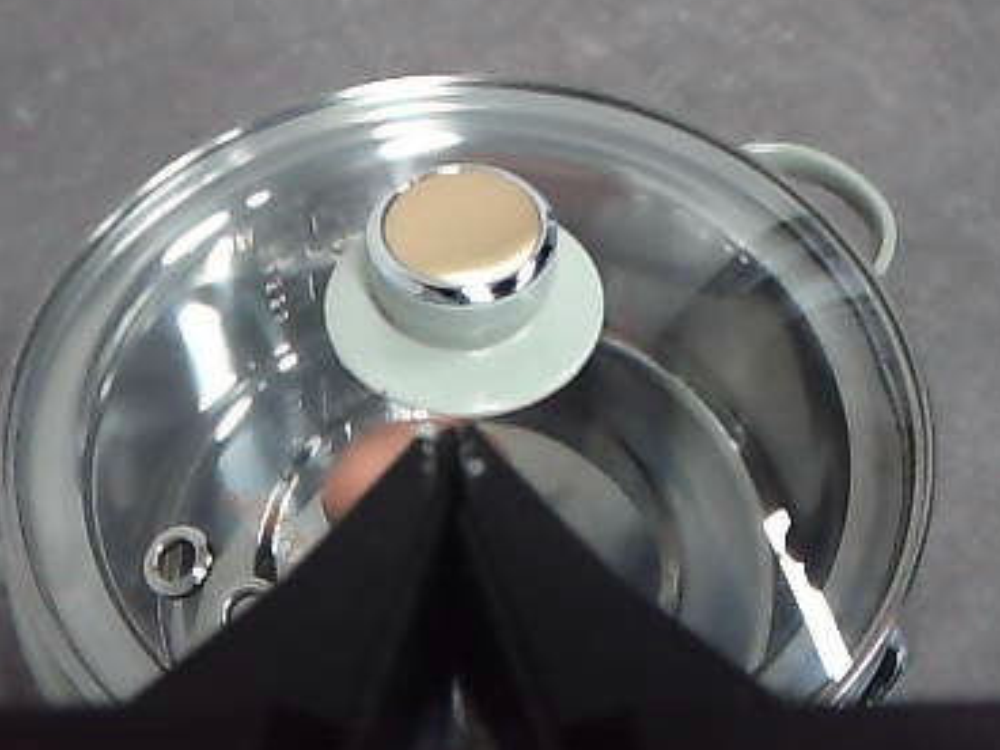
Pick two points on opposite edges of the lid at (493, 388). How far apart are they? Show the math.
True size ≈ 24.3 cm
Edge pixels: (11, 390), (919, 387)
Apparent size = √((919 - 11)² + (390 - 387)²) = 908 px
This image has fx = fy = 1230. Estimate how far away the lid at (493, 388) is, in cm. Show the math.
Depth = focal length × true size / apparent size = 1230 × 24.3 / 908 = 32.9 cm
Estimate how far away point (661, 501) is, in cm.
42.4
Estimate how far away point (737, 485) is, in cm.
40.5
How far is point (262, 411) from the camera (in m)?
0.380
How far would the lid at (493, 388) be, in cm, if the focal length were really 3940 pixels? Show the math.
Depth = focal length × true size / apparent size = 3940 × 24.3 / 908 = 105.4 cm
